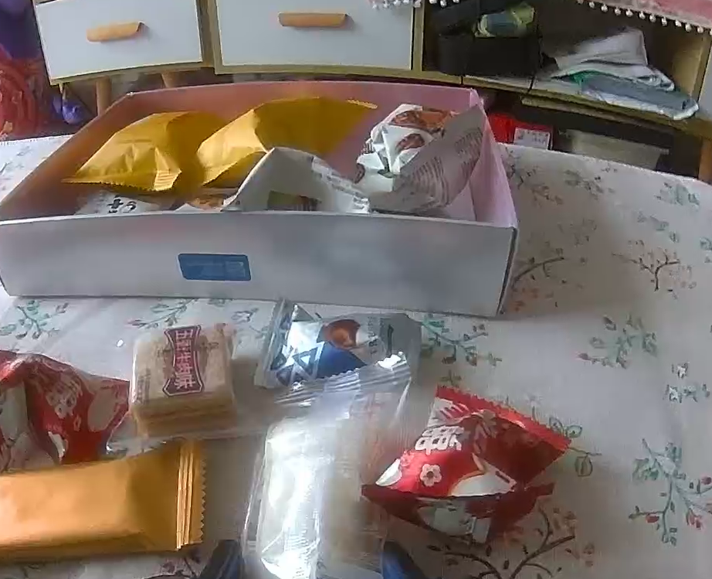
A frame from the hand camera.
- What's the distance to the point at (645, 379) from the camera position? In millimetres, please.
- ~227 mm
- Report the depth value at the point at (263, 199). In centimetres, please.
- ~24.1 cm
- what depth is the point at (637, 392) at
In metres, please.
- ~0.220 m
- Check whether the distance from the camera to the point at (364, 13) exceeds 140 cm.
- no
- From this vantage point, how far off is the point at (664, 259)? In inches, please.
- ~12.2 in
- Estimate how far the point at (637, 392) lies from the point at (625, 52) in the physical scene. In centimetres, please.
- ~98.1 cm
